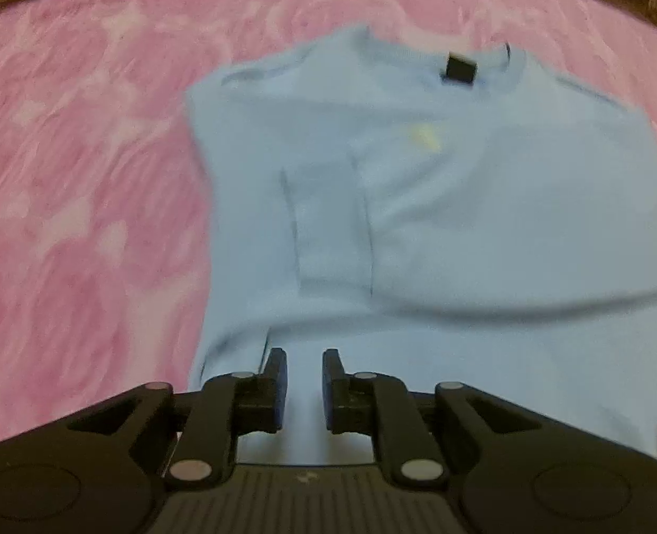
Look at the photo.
lens-to-pink bedspread near 24,216 distance	25.8 cm
range to point 3,336	22.7 cm
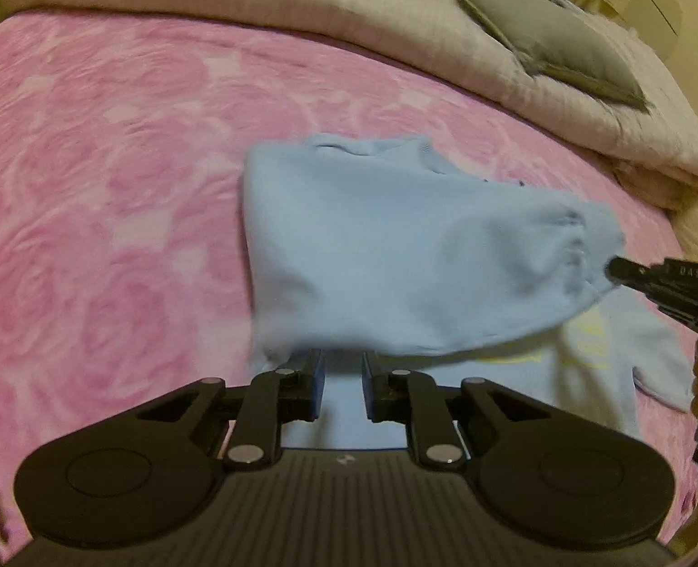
lens-to-pink rose-patterned bedspread near 102,212 distance	22.1 cm
range to the beige quilt near 398,44	41.6 cm
